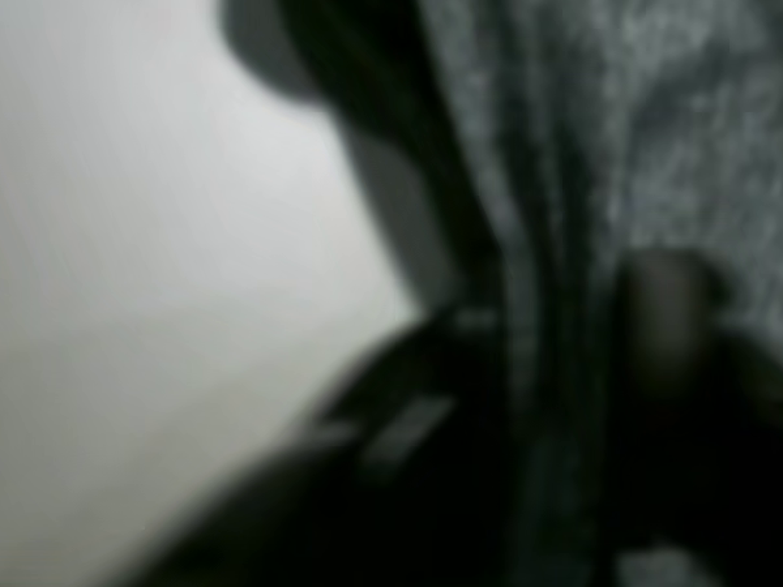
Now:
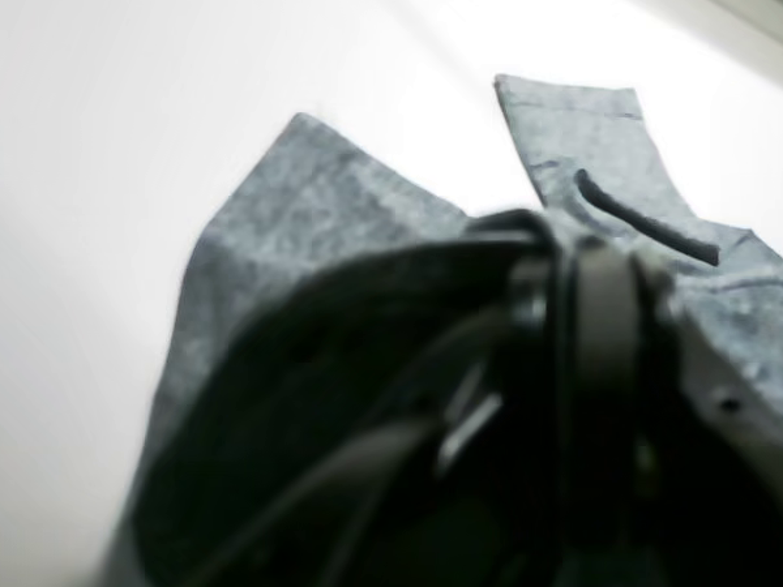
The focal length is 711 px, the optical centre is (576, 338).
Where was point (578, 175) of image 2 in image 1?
out of view
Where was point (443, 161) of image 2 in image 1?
out of view
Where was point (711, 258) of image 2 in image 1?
out of view
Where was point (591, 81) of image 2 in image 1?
out of view
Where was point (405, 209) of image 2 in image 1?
out of view
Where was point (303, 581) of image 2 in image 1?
on the gripper
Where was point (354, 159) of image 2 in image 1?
out of view
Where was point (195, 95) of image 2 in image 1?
out of view
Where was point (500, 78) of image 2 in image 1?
out of view
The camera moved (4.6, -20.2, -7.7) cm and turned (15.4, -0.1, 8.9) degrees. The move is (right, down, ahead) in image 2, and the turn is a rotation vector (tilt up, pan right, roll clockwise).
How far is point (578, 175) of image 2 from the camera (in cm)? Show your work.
Match in image 1: out of view, so can't triangulate
Depth ≈ 39.6 cm
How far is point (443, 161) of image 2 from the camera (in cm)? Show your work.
Match in image 1: out of view, so can't triangulate
Depth ≈ 35.9 cm
